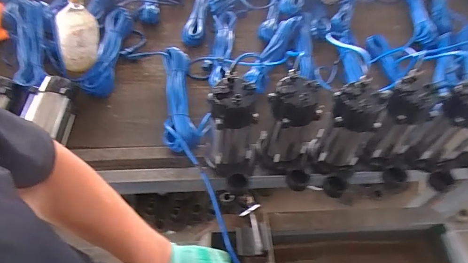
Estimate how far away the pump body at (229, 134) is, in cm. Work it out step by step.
Endpoints: (235, 76), (231, 193)
Real size ≈ 25.1 cm
Size in pixels = √((235 - 231)² + (193 - 76)²) = 117 px
Focal length ≈ 320 px
Depth = focal length · real size / size in pixels = 320 · 25.1 / 117 = 68.6 cm
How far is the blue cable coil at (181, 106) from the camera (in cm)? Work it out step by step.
Endpoints: (179, 49), (179, 153)
Real size ≈ 28.4 cm
Size in pixels = 153 - 49 = 104 px
Depth = focal length · real size / size in pixels = 320 · 28.4 / 104 = 87.4 cm
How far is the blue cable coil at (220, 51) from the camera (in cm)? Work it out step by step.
Endpoints: (225, 11), (220, 80)
Real size ≈ 21.6 cm
Size in pixels = √((225 - 220)² + (80 - 11)²) = 69 px
Depth = focal length · real size / size in pixels = 320 · 21.6 / 69 = 100.2 cm
